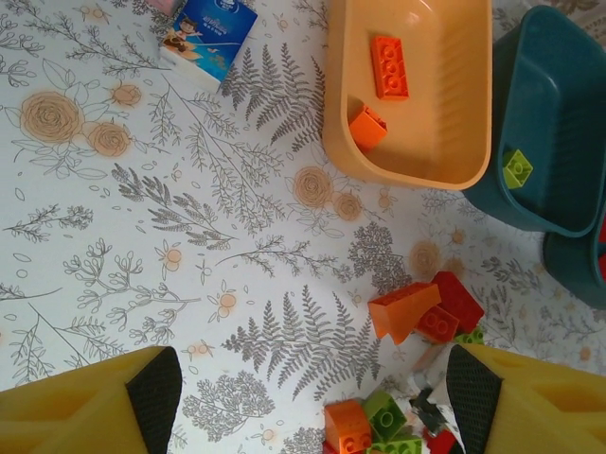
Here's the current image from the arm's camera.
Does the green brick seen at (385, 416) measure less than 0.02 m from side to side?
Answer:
No
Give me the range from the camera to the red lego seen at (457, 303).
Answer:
About 0.381 m
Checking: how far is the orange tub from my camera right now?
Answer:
About 0.402 m
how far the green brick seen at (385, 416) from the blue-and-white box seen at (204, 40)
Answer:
About 0.366 m
